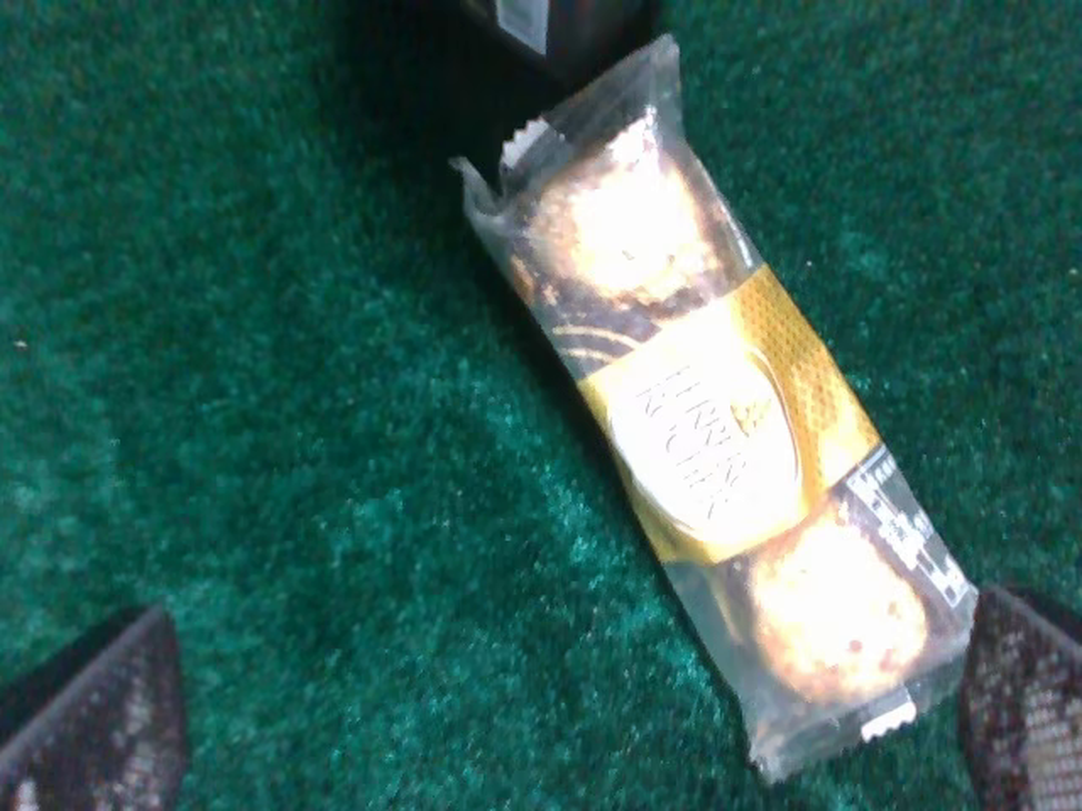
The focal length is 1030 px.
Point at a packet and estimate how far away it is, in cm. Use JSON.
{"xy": [824, 595], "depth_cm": 19.1}
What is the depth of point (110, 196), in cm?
21.0
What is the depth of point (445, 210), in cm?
21.2
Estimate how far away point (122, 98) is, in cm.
21.0
